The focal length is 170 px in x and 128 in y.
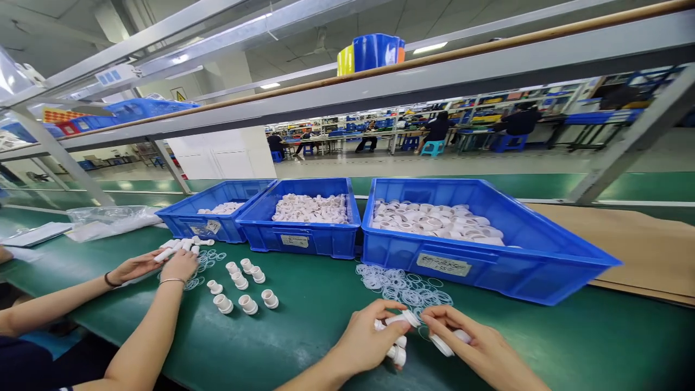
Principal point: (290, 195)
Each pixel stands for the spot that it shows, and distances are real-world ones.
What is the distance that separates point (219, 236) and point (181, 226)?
0.549 feet

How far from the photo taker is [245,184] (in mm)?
1039

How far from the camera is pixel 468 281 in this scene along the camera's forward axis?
38.8cm

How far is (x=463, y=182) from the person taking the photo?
2.128 ft

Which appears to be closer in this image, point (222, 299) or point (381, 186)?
point (222, 299)

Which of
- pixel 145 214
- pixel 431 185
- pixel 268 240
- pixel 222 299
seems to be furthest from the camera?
pixel 145 214

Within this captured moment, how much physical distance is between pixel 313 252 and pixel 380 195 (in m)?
0.491

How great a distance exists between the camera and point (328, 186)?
849 mm

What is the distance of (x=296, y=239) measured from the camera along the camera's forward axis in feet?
1.665

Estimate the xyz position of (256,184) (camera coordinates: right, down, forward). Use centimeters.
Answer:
(-19.8, -8.2, 99.5)

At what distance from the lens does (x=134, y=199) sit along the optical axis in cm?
185.4

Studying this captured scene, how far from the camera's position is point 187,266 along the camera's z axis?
493mm

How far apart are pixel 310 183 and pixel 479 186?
626 mm

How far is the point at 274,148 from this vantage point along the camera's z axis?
17.768 ft

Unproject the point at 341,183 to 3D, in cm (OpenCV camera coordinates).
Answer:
(25.4, -7.7, 84.1)

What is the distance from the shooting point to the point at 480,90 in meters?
0.537

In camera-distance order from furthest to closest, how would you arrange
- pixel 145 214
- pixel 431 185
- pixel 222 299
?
pixel 145 214, pixel 431 185, pixel 222 299

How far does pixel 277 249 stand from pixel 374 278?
287mm

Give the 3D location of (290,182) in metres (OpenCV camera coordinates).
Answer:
(0.000, -0.083, 0.894)

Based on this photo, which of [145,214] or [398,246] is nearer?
[398,246]

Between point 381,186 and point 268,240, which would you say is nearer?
point 268,240

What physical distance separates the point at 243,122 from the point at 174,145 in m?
2.603

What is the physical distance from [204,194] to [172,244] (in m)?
0.342
